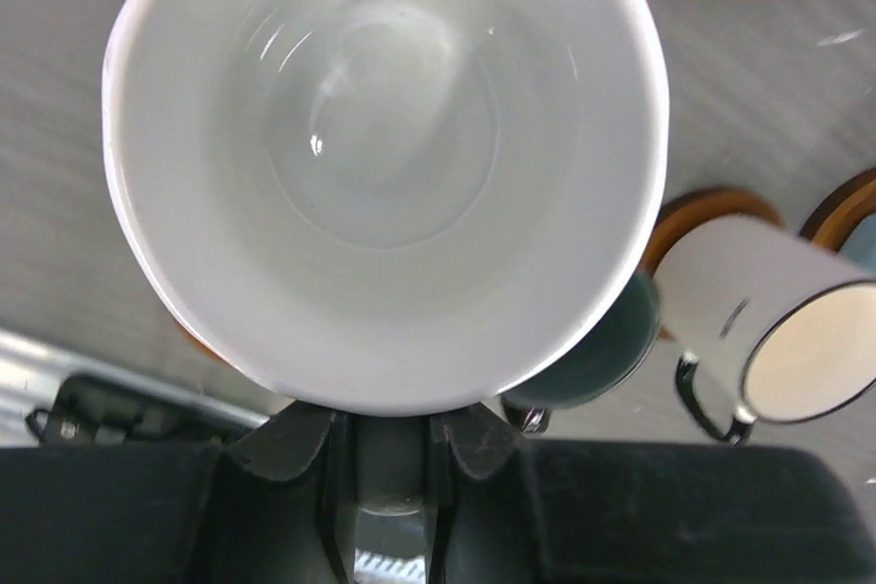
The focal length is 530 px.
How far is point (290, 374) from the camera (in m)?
0.10
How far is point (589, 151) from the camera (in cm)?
9.5
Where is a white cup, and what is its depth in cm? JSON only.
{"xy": [431, 254], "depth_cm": 12.0}
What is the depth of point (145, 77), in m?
0.09
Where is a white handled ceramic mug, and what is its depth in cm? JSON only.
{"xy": [793, 323], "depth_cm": 25.2}
